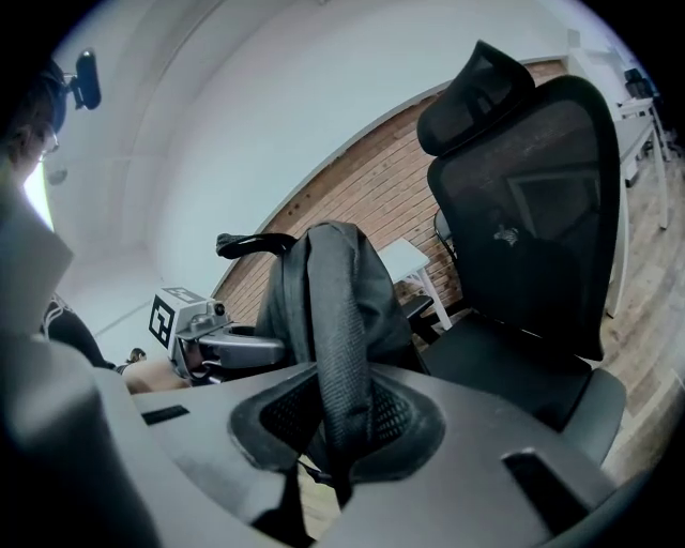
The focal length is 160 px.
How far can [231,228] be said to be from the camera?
1.159 m

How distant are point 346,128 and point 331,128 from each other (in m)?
0.091

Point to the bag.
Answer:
[326, 290]

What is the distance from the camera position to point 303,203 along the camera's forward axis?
1093 mm

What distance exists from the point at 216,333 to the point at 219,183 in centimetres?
144.9

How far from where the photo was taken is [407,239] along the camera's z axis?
1024 millimetres

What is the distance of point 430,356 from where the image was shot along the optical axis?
19.84 inches

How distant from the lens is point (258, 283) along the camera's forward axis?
1.456 meters

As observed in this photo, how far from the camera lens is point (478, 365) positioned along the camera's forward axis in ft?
1.186

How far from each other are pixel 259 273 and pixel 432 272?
4.790 feet

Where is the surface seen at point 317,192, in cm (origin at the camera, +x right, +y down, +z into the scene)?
(-18.5, -58.0, 103.8)

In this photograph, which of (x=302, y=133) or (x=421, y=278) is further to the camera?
(x=302, y=133)

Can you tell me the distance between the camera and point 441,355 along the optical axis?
479 mm

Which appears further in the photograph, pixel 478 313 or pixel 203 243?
pixel 203 243

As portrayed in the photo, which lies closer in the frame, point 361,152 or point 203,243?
point 361,152

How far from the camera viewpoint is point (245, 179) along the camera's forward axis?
97.4 cm

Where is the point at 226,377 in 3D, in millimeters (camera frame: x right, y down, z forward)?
(-154, 133, 163)

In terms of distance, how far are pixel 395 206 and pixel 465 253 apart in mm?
634
